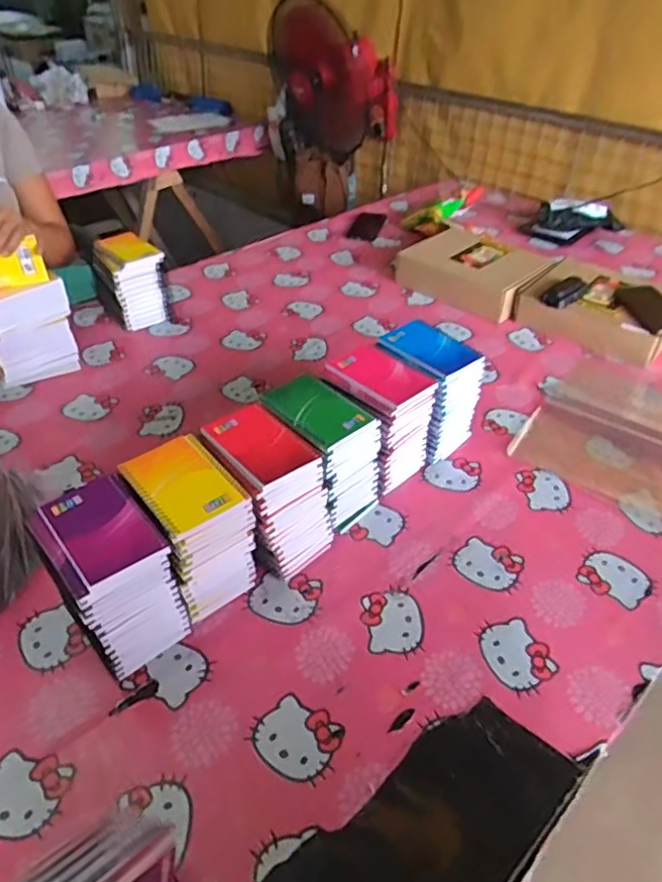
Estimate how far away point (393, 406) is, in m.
0.806
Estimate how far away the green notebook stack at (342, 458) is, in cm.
80.1
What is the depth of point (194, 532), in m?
0.646
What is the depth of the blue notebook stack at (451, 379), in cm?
90.2
